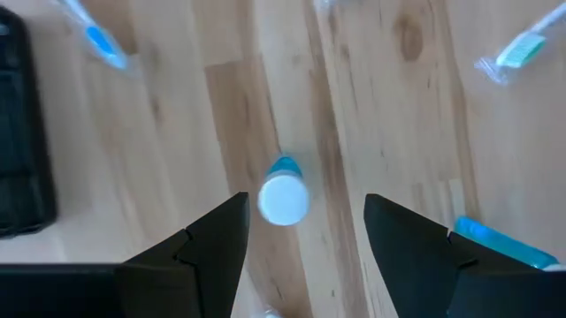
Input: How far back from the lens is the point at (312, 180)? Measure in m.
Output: 0.22
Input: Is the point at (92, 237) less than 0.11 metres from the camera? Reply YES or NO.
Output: NO
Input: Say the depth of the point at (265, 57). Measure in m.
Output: 0.21
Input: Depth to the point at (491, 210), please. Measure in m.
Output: 0.22
